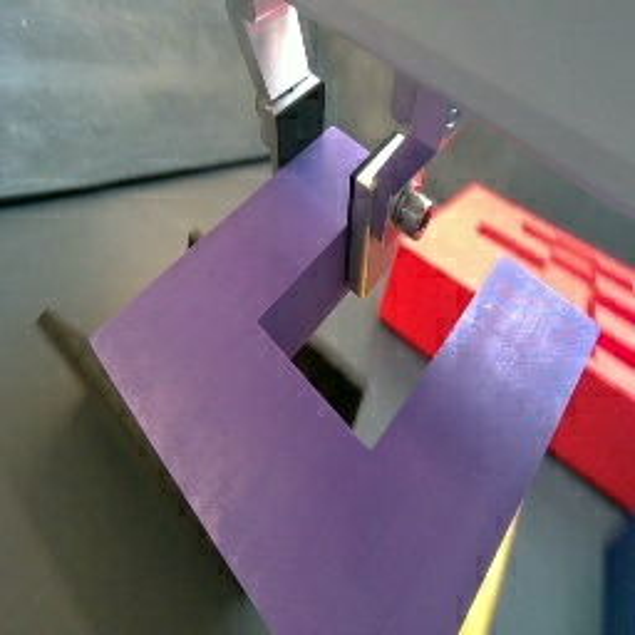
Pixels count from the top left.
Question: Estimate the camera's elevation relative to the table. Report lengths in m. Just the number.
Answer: 0.155

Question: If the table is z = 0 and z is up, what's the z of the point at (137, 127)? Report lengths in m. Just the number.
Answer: 0.031

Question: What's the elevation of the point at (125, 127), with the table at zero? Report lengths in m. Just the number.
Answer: 0.031

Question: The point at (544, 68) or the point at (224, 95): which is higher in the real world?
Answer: point at (544, 68)

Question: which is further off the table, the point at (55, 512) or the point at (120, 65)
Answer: point at (120, 65)

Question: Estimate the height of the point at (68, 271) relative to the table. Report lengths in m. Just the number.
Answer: 0.000

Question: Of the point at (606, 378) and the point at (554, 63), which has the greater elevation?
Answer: point at (554, 63)

